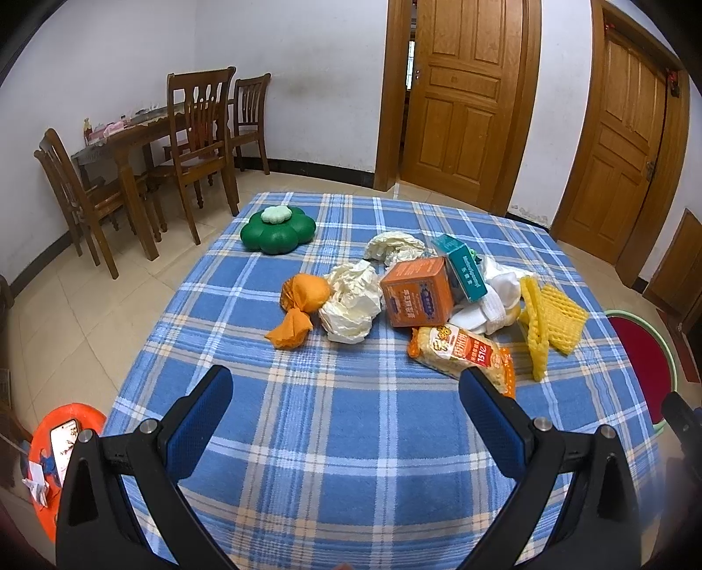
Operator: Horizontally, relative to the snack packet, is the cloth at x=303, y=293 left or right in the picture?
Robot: Left.
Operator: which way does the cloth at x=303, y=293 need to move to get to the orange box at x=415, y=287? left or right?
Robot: Right.
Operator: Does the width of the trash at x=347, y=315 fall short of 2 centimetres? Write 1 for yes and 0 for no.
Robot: 0
